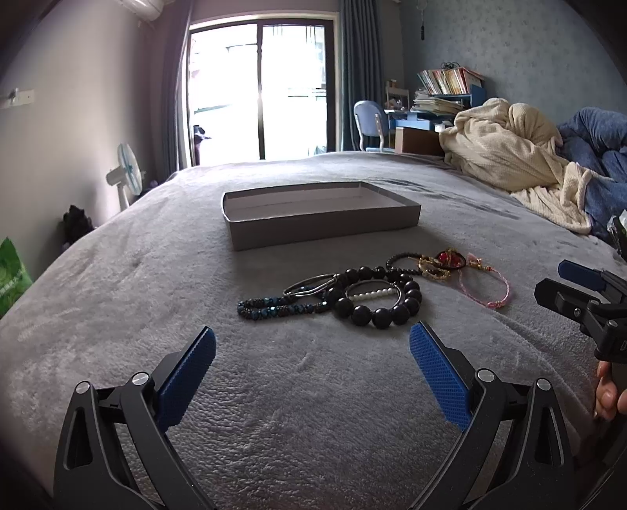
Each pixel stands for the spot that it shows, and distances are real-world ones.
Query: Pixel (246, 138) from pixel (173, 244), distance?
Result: ~110.0 inches.
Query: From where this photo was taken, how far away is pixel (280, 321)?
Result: ~6.8 inches.
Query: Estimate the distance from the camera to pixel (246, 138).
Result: ~102.6 inches.
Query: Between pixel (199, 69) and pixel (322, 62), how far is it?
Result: ~59.3 inches.
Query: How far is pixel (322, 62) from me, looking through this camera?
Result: ~83.0 inches.
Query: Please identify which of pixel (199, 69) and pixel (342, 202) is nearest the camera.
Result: Pixel (342, 202).
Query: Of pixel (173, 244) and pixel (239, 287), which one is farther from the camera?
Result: Pixel (173, 244).
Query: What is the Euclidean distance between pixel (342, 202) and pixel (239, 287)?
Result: ~12.6 inches.
